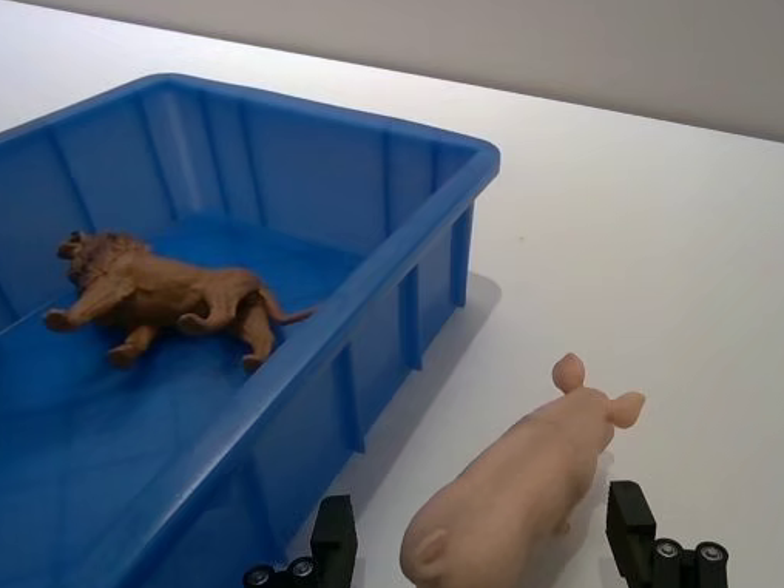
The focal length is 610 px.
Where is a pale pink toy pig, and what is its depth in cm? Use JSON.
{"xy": [513, 506], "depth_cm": 14.7}
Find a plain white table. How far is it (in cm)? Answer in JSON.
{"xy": [746, 289], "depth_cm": 31.4}
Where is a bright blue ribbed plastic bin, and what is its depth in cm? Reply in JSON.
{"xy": [380, 337], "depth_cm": 20.9}
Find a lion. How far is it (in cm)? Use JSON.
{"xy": [165, 297], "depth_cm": 23.6}
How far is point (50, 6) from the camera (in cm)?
59.6
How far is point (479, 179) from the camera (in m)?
0.233
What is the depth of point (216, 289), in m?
0.240
